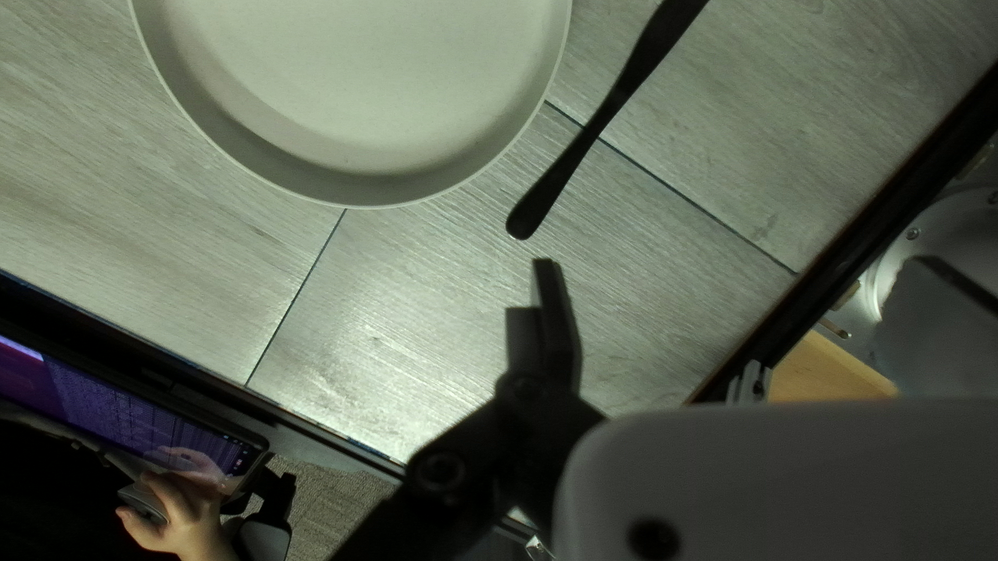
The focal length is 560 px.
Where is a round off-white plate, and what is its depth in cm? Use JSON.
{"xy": [362, 98], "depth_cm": 36.2}
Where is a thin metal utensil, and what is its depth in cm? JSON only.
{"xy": [656, 36], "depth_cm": 35.2}
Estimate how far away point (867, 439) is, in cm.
7.7
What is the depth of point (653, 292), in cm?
42.3
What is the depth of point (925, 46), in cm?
35.9
